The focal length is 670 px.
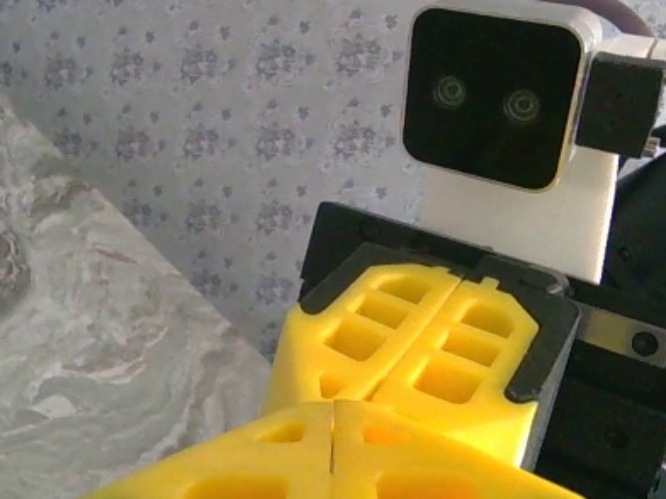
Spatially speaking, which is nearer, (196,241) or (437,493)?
(437,493)

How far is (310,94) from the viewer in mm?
656

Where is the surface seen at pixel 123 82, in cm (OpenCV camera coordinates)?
(-22.9, -18.2, 70.4)

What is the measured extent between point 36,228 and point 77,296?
78mm

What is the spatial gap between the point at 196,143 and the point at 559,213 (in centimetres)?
59.2

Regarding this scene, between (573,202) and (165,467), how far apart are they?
120 millimetres

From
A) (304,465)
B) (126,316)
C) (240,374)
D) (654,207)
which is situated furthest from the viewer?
(240,374)

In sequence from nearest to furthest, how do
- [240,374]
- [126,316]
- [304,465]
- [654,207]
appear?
[304,465] → [654,207] → [126,316] → [240,374]

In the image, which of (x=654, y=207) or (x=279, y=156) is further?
(x=279, y=156)

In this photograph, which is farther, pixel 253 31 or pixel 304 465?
pixel 253 31

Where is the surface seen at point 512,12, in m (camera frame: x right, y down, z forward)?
(0.036, -0.048, 0.132)

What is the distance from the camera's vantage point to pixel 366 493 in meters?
0.07

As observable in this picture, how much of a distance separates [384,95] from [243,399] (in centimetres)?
33.2

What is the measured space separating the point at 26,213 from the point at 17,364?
160 mm

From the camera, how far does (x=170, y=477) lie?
7.1cm

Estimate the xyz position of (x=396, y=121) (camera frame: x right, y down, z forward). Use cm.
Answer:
(6.2, -12.5, 64.3)

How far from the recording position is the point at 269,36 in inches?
25.38

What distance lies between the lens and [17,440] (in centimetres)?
48.7

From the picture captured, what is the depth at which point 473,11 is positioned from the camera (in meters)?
0.13

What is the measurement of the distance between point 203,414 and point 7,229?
0.805 feet

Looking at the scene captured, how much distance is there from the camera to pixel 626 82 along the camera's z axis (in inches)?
5.61

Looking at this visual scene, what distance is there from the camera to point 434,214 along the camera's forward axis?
0.553 feet

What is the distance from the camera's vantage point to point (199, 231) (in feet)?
2.45
